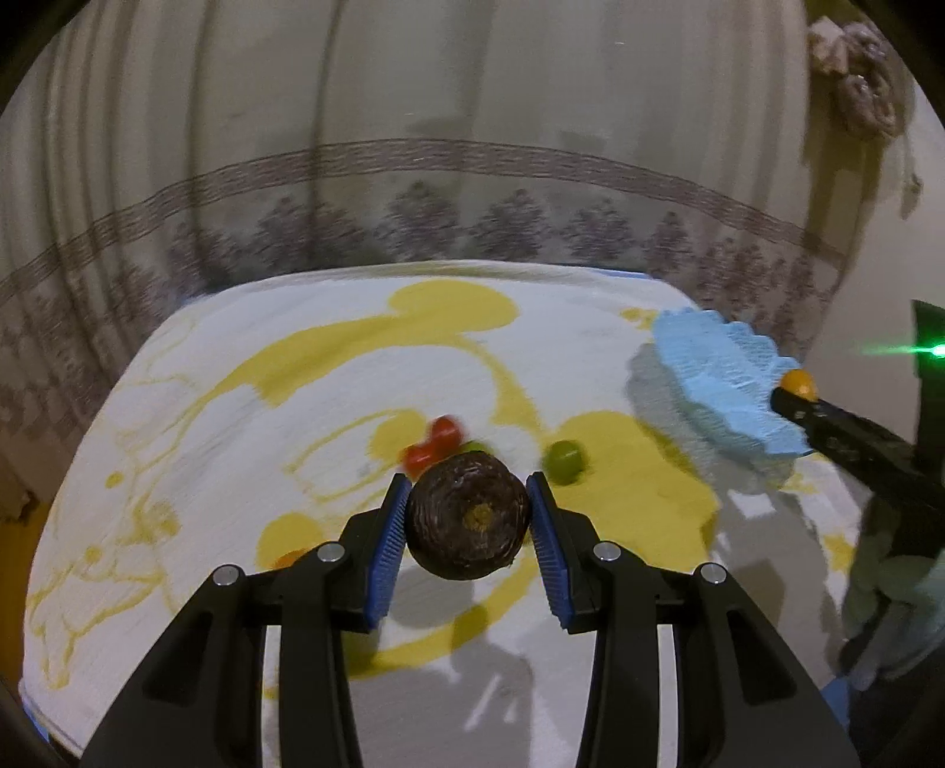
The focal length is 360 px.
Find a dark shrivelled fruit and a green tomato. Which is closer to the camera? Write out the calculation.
Dark shrivelled fruit: pixel (467, 521), depth ≈ 9.8 cm
Green tomato: pixel (562, 462), depth ≈ 24.5 cm
Compare the depths: 9.8 < 24.5
Closer to the camera: dark shrivelled fruit
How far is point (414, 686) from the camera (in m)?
0.146
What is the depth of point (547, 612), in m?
0.182
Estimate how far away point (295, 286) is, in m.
0.424
